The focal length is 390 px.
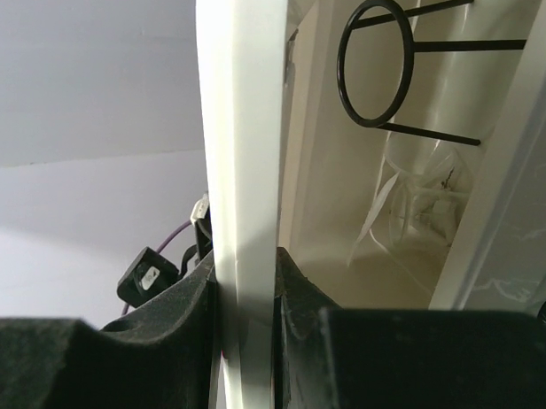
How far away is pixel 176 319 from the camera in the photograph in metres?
0.08

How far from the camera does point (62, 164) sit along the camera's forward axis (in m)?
0.96

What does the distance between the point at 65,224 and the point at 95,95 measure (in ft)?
1.10

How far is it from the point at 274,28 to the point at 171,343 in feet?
0.20

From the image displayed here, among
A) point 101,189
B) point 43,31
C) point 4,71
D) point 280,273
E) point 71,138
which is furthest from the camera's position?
point 101,189

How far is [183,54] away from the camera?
722 mm

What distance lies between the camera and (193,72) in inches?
30.58

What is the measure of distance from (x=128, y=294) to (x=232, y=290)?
0.43 meters

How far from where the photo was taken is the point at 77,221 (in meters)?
0.92

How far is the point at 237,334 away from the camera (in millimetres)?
106

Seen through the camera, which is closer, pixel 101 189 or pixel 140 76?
pixel 140 76

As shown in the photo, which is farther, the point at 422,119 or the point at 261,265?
the point at 422,119

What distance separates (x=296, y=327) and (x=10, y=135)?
96.1 centimetres

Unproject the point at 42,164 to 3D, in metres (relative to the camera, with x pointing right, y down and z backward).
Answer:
(-0.574, -0.101, -0.947)

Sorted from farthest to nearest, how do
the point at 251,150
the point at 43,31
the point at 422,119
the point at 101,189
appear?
the point at 101,189
the point at 43,31
the point at 422,119
the point at 251,150

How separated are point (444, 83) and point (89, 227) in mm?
840

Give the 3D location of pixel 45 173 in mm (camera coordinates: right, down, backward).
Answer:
(-563, -76, -938)

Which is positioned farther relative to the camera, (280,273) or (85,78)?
(85,78)

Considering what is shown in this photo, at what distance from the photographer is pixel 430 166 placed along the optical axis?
1.305 ft

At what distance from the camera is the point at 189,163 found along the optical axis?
1.05 metres

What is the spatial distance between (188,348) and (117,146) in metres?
0.98

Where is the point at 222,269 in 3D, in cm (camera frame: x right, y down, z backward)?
(-1.3, 1.7, -10.1)

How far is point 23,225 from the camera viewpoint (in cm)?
88.3
